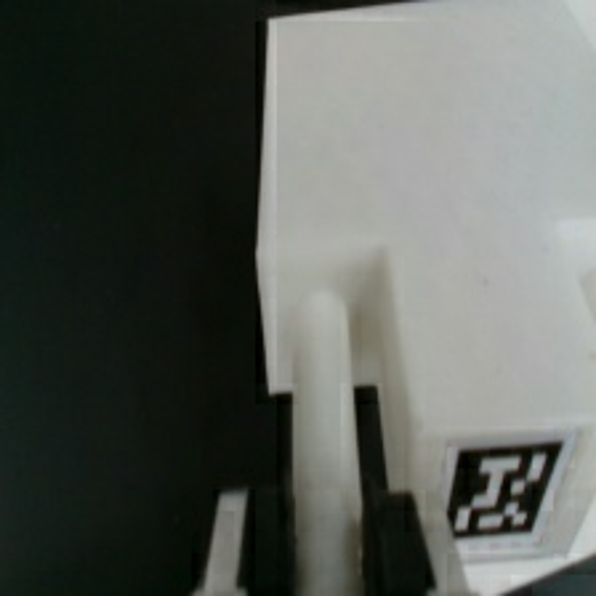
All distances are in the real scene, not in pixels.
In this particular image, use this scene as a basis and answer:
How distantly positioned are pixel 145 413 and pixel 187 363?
24mm

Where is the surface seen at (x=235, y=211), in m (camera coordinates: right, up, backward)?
(-0.033, 0.022, -0.205)

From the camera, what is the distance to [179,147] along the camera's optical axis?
8.16 inches

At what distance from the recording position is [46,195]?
0.679 feet

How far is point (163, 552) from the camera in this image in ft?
0.641

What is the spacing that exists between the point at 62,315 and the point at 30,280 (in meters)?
0.019

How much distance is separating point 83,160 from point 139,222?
0.109 ft

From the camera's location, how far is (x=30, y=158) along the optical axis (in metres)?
0.208

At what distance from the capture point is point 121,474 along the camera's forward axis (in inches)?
7.79

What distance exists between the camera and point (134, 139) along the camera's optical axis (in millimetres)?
208

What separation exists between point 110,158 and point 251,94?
7.1 centimetres

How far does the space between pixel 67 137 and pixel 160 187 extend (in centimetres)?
4.9

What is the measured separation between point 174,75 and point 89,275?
0.069 m

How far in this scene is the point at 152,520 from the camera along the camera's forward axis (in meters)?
0.196

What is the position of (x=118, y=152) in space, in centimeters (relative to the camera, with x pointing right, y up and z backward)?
(-9.0, 3.9, -20.8)

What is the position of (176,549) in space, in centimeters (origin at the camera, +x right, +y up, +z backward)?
(-5.8, -6.7, -19.5)

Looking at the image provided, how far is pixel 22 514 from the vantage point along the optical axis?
0.649ft

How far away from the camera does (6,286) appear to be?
204mm
